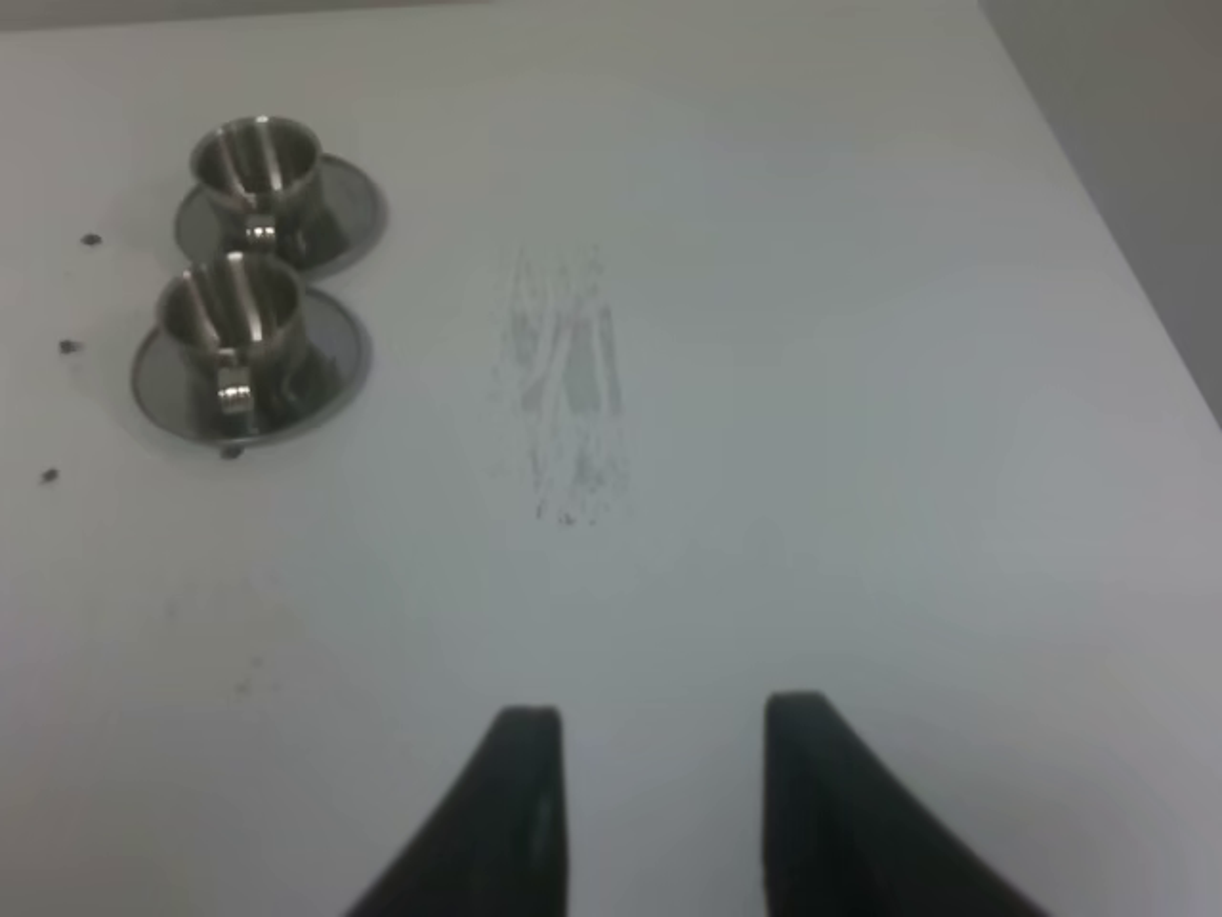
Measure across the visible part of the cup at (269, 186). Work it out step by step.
Actual span: about 5.1 cm
Edges: (201, 186), (321, 186)
Apparent span = 321 - 201 = 120 px
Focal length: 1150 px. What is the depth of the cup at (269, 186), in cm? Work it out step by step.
Distance from the camera = focal length * actual span / apparent span = 1150 * 5.1 / 120 = 48.9 cm
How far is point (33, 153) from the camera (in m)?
0.590
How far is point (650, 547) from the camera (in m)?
0.438
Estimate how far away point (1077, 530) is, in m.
0.444
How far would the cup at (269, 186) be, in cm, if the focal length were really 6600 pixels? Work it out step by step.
Distance from the camera = focal length * actual span / apparent span = 6600 * 5.1 / 120 = 280.5 cm
